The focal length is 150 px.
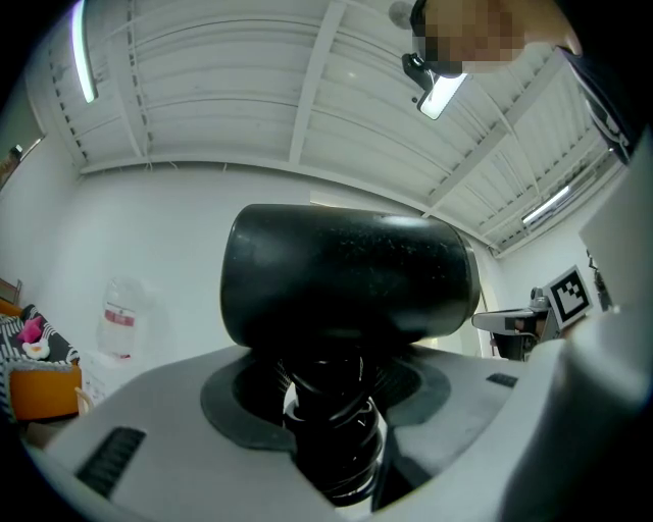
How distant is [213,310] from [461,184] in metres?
2.990

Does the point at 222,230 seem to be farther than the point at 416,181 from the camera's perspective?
No

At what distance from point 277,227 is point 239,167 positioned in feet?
6.298

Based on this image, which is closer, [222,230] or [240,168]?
[222,230]

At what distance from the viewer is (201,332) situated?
29.35 inches

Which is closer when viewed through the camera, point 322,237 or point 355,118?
point 322,237

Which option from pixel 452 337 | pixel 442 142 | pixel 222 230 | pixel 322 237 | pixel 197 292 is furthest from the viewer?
pixel 452 337

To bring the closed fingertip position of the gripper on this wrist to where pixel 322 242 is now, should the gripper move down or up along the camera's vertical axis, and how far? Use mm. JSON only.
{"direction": "up", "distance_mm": 62}

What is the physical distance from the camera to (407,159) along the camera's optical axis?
4.967ft

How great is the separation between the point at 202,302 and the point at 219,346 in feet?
0.992

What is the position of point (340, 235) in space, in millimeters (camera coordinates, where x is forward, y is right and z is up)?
(74, 7, 12)

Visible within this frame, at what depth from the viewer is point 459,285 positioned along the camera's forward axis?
0.070 metres

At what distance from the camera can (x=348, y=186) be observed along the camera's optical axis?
1.829m

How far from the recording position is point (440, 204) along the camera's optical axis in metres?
1.893

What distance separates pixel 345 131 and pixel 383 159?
1.810ft

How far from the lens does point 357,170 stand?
5.487 feet

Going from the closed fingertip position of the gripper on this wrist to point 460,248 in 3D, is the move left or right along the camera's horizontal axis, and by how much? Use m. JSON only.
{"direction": "right", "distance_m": 0.073}

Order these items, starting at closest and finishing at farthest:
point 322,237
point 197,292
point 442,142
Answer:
point 322,237 → point 197,292 → point 442,142

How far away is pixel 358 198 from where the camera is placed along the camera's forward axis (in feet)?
5.847

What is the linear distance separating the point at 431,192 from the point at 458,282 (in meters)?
2.589

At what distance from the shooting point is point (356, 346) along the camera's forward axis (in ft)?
0.264

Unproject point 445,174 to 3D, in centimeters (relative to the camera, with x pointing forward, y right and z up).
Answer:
(164.1, 162.4, 117.8)

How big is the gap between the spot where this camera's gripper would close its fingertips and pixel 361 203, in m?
1.846

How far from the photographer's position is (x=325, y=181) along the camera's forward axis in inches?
67.76

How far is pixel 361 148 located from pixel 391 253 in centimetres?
184.2

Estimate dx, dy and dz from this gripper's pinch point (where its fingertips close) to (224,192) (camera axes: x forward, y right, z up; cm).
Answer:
(111.7, -96.4, 69.9)

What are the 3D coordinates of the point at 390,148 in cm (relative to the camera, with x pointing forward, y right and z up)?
(140.5, 69.8, 123.9)
